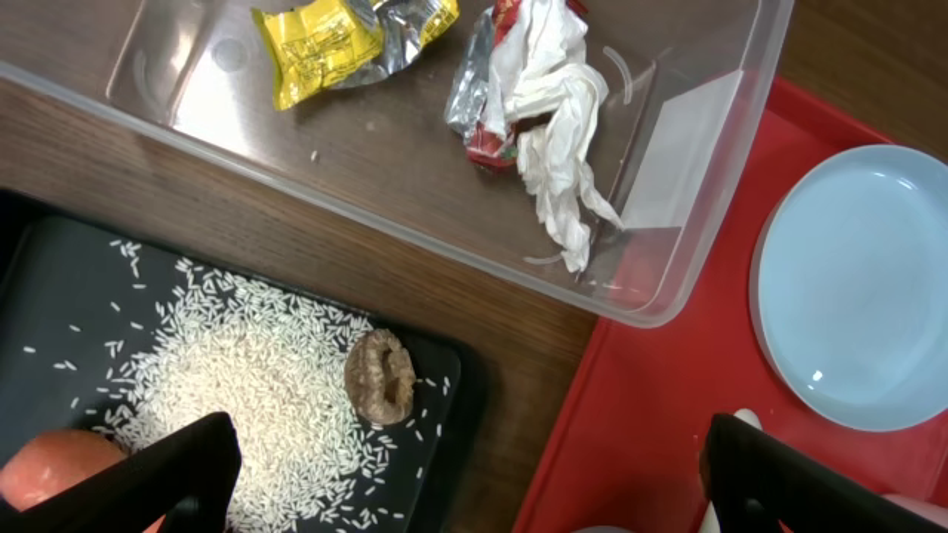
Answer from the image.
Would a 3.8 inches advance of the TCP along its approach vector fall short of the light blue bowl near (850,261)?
Yes

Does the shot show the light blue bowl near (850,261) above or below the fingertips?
Above

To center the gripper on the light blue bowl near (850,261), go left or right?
Right

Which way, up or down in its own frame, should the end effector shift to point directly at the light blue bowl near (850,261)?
Down

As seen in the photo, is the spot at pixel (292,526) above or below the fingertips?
Below

